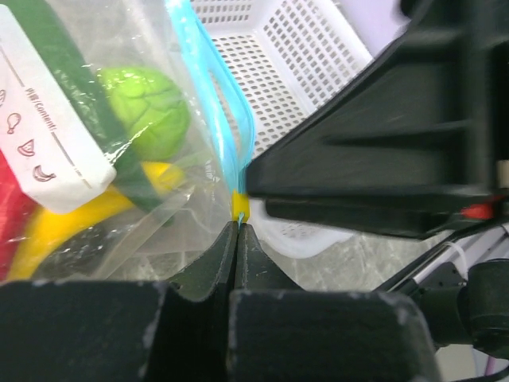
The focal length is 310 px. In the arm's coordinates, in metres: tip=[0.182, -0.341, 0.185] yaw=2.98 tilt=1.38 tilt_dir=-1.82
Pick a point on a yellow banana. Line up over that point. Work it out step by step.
Yellow banana: at (67, 223)
Where the gripper would land: (240, 230)
Gap right in the picture ~ -0.080 m
Gap up in the picture ~ 0.011 m
Picture right, in the arm's axes = (cos(yaw), sin(yaw)) = (cos(2.98), sin(2.98)) = (-0.987, 0.161)
Picture up, in the arm's axes = (-sin(yaw), cos(yaw)) = (-0.161, -0.987)
Move = gap right * picture right + gap up * picture up = -0.080 * (-0.987, 0.161) + 0.011 * (-0.161, -0.987) = (0.077, -0.024) m
Target = tip + move = (0.182, -0.341) + (0.077, -0.024) = (0.259, -0.365) m
Length of the move = sqrt(0.077**2 + (-0.024)**2) = 0.081 m
Lined up to begin with (within 0.02 m)? 0.081 >= 0.02, so no
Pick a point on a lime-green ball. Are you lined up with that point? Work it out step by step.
Lime-green ball: at (147, 107)
Where the gripper would land: (240, 230)
Gap right in the picture ~ -0.052 m
Gap up in the picture ~ 0.090 m
Picture right, in the arm's axes = (cos(yaw), sin(yaw)) = (cos(2.98), sin(2.98)) = (-0.987, 0.161)
Picture up, in the arm's axes = (-sin(yaw), cos(yaw)) = (-0.161, -0.987)
Move = gap right * picture right + gap up * picture up = -0.052 * (-0.987, 0.161) + 0.090 * (-0.161, -0.987) = (0.037, -0.097) m
Target = tip + move = (0.182, -0.341) + (0.037, -0.097) = (0.219, -0.438) m
Length of the move = sqrt(0.037**2 + (-0.097)**2) = 0.104 m
Lined up (within 0.02 m)? 0.104 >= 0.02, so no
